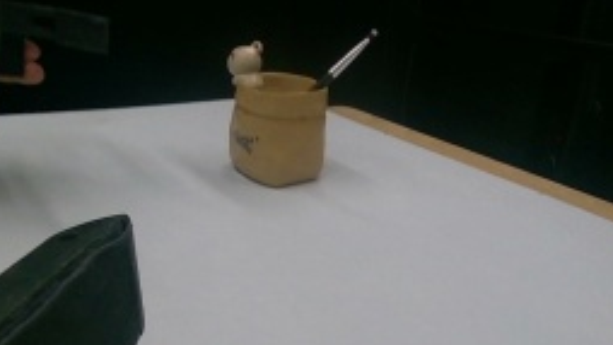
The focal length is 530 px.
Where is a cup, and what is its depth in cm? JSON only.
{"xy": [278, 117], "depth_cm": 39.9}
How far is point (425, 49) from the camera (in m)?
1.79
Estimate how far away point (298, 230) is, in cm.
35.8
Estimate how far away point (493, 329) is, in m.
0.27
